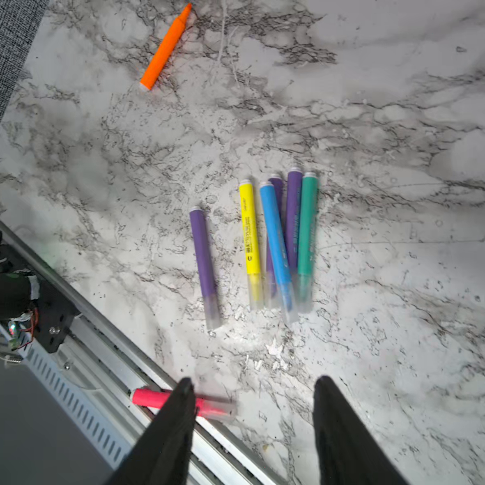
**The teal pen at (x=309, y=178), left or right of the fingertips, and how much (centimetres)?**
Looks like 5.1 centimetres right.

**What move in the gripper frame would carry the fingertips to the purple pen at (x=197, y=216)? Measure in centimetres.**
The fingertips will meet the purple pen at (x=197, y=216) after a gripper-frame move of 7.3 centimetres left, 3.5 centimetres down and 24.0 centimetres forward.

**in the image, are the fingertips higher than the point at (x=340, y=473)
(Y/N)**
Y.

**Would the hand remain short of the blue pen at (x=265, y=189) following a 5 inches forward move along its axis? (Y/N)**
Y

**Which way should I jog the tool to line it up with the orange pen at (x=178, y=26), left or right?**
Left, as far as I can tell.

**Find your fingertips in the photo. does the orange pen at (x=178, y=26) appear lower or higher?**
In the photo, the orange pen at (x=178, y=26) appears higher than the fingertips.

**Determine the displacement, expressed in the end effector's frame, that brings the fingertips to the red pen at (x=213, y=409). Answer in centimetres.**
The fingertips will meet the red pen at (x=213, y=409) after a gripper-frame move of 4.9 centimetres left, 20.2 centimetres down and 12.9 centimetres forward.

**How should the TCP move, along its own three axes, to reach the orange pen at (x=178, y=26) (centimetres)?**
Go 10.9 centimetres left, 16.0 centimetres up and 38.2 centimetres forward.

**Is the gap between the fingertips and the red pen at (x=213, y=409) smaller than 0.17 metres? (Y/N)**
N

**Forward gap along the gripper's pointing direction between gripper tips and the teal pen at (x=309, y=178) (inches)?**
8.5 inches forward.

